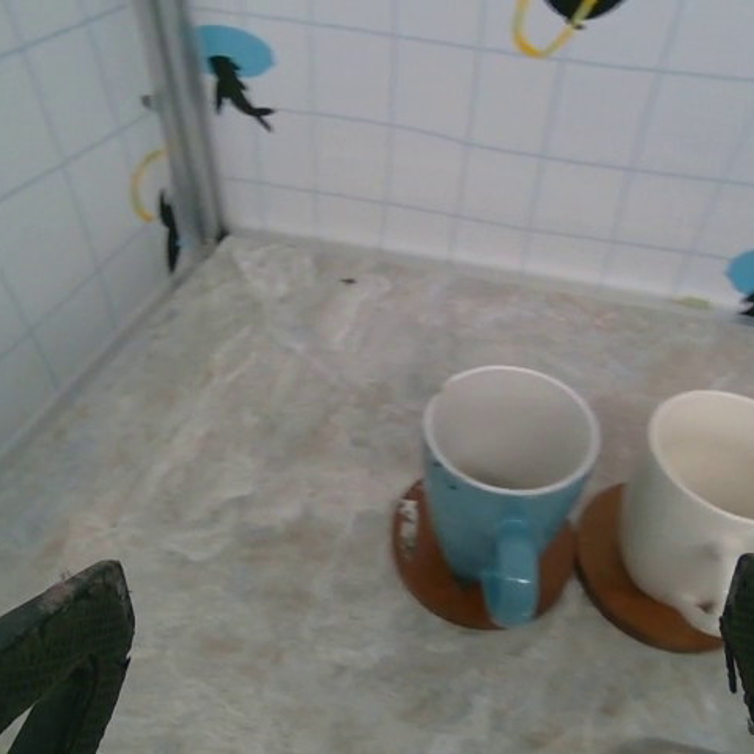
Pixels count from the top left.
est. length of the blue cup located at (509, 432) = 11.7 centimetres
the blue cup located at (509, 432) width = 6.9 centimetres
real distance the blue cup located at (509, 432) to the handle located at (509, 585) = 10.2 centimetres
